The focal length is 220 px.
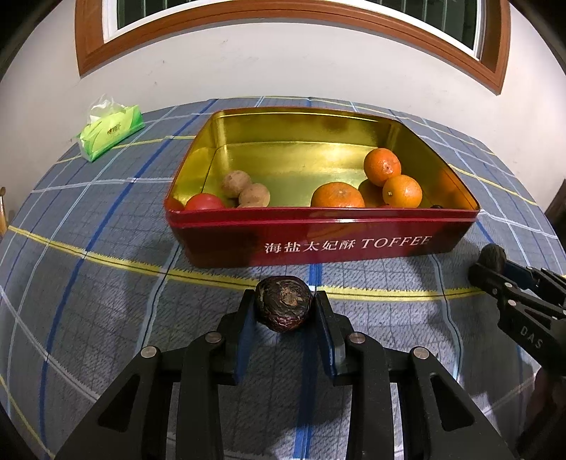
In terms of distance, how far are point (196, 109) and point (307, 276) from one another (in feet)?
1.397

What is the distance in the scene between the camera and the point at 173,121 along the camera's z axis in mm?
334

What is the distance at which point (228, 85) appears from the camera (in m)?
0.490

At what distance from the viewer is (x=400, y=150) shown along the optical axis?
0.779 ft

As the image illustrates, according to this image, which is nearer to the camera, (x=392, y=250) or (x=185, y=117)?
(x=392, y=250)

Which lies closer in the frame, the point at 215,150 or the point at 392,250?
the point at 392,250

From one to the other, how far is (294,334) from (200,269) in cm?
7.7

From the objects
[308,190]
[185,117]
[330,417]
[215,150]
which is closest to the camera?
[330,417]

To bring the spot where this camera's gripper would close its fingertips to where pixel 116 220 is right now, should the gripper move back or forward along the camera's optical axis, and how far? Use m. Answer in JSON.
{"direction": "forward", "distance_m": 0.038}

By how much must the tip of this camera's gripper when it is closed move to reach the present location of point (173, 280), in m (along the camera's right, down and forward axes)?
(-0.076, -0.006, 0.004)

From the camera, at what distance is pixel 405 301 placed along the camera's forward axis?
12.9 cm

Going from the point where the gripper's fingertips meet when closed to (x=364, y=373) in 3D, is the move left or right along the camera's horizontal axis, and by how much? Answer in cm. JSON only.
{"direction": "right", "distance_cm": 2.6}

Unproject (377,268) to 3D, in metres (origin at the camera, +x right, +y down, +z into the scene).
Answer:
(0.067, 0.021, 0.147)

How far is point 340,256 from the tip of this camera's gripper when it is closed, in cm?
4.6

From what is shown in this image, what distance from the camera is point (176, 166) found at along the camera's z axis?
0.738 ft

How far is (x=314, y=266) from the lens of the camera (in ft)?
0.480

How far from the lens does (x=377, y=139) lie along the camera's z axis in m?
0.251

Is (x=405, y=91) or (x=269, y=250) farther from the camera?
(x=405, y=91)

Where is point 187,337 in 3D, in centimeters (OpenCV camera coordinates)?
(-5.8, 5.8, 11.1)

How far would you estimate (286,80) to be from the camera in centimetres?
48.7

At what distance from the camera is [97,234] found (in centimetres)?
15.7

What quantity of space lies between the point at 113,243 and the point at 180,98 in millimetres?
577

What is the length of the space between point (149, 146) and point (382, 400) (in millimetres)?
377

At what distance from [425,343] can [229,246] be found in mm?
142

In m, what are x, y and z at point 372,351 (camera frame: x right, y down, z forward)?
(0.032, 0.041, 0.068)

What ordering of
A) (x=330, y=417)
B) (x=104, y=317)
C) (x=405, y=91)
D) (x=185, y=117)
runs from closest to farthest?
(x=330, y=417)
(x=104, y=317)
(x=185, y=117)
(x=405, y=91)

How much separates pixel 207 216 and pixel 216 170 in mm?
129
